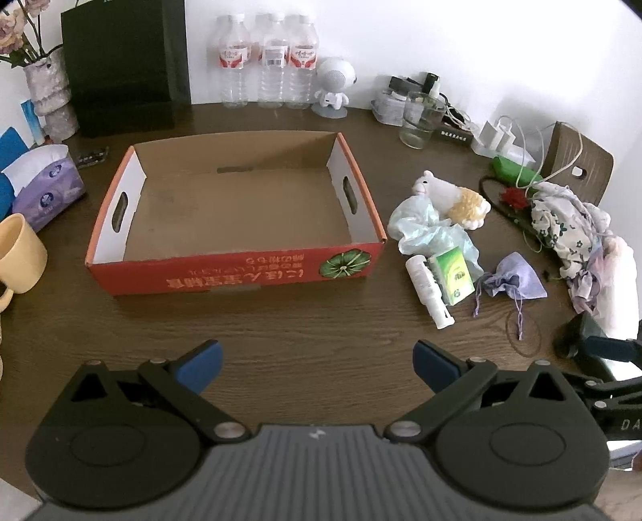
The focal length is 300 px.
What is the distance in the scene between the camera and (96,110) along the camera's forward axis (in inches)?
17.22

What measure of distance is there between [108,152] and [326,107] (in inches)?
18.84

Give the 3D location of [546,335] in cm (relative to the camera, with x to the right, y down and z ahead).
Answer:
(35.1, 10.2, 35.8)

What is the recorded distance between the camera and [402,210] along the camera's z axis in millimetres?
381

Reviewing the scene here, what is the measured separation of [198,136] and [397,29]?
0.489 meters

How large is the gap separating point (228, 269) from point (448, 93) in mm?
696

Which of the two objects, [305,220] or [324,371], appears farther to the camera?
[305,220]

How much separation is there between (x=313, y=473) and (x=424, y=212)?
0.379 m

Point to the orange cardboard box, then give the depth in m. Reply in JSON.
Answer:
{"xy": [237, 217], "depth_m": 0.397}

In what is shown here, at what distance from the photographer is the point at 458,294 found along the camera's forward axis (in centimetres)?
35.0

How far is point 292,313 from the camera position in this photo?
1.089 ft

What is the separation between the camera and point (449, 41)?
19.61 inches

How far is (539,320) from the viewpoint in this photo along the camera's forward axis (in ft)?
1.217

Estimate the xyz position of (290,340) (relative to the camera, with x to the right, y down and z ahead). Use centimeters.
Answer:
(-3.0, 7.6, 31.4)

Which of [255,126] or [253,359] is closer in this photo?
[253,359]

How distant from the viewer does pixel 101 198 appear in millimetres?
391

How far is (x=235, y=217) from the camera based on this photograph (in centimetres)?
39.7

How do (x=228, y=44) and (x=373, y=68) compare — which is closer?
(x=228, y=44)
